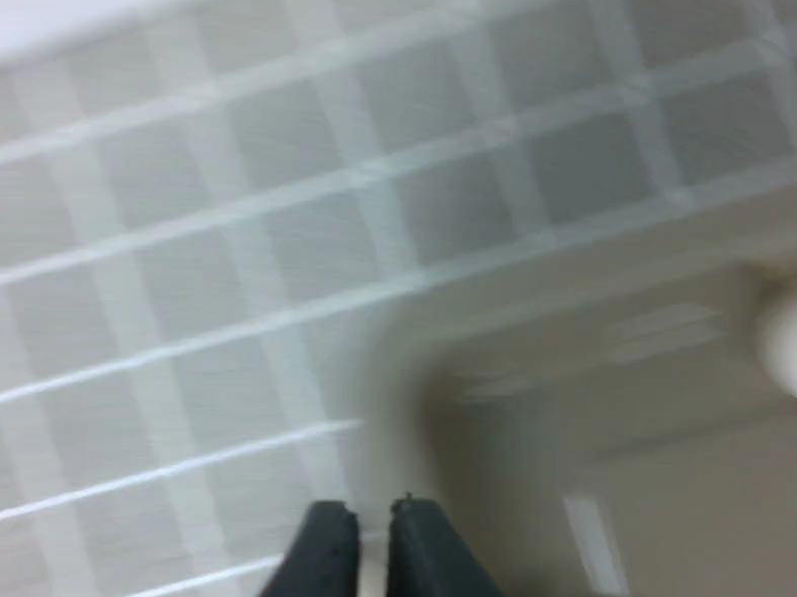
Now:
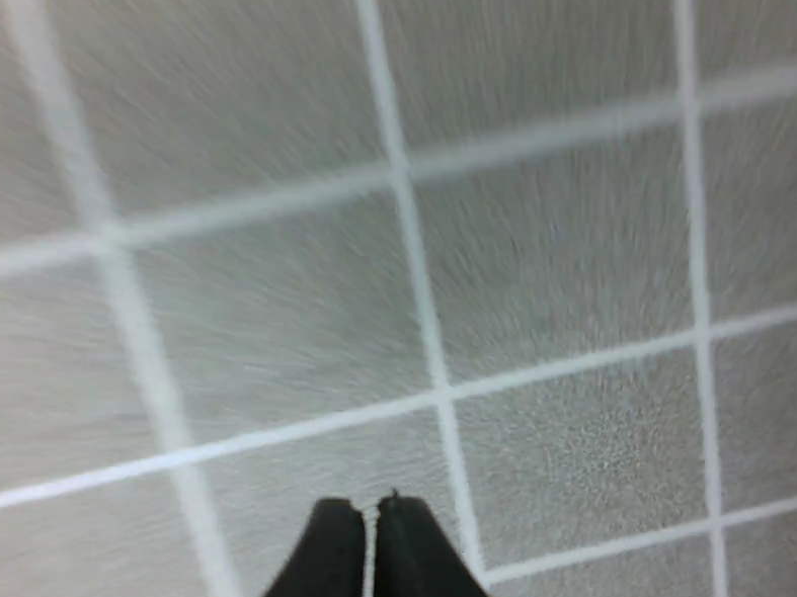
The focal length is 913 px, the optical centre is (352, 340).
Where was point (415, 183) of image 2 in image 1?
[325, 438]
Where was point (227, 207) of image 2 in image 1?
[237, 452]
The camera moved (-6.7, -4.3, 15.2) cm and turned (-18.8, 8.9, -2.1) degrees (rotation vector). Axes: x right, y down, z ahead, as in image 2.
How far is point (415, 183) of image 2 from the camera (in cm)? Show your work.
Match in image 1: (325, 438)
Lens distortion: small
Without the rotation = (325, 438) rotated by (18.8, -8.9, 2.1) degrees = (180, 129)
Parallax in x = 180 − 415 = -235 px
Pixels from centre = 180 − 352 = -172 px
Depth = (focal length × move right − pixels from centre × move ahead) / parallax = (913 × (-6.7) − (-172) × 15.2) / (-235) = (-6117.1 − (-2614.4)) / (-235) = -3502.7 / (-235) = 14.9 cm
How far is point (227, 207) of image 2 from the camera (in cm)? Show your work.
Match in image 1: (237, 452)
Lens distortion: small
Without the rotation = (237, 452) rotated by (18.8, -8.9, 2.1) degrees = (86, 140)
Parallax in x = 86 − 227 = -141 px
Pixels from centre = 86 − 352 = -266 px
Depth = (focal length × move right − pixels from centre × move ahead) / parallax = (913 × (-6.7) − (-266) × 15.2) / (-141) = (-6117.1 − (-4043.2)) / (-141) = -2073.9 / (-141) = 14.7 cm
